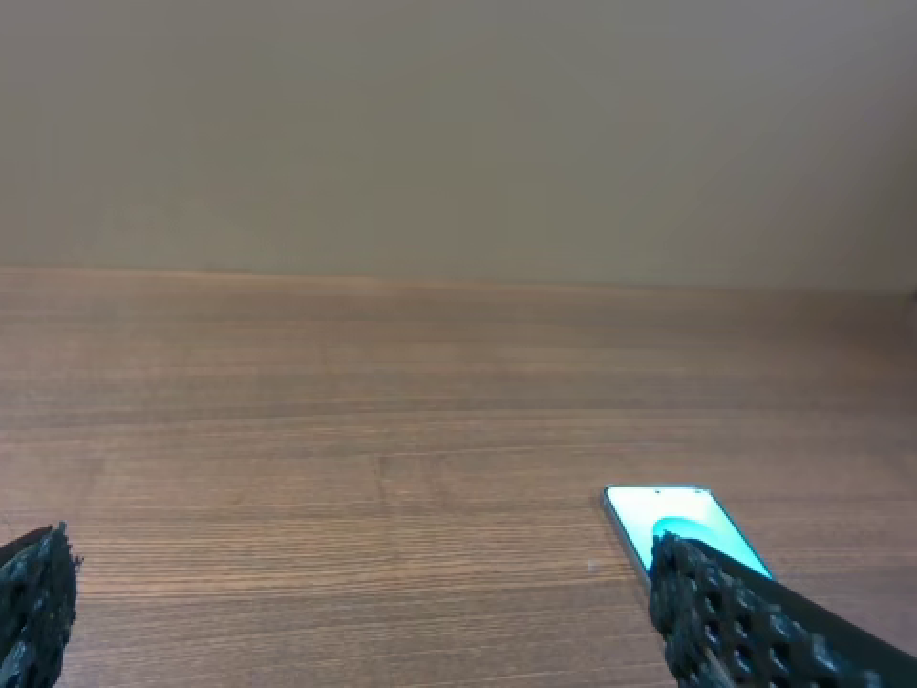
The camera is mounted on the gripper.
Aligning the TCP with the phone requires a shift to the right.
Ignoring sideways offset, the phone is ahead of the fingertips along the gripper's axis by 21.0 centimeters.
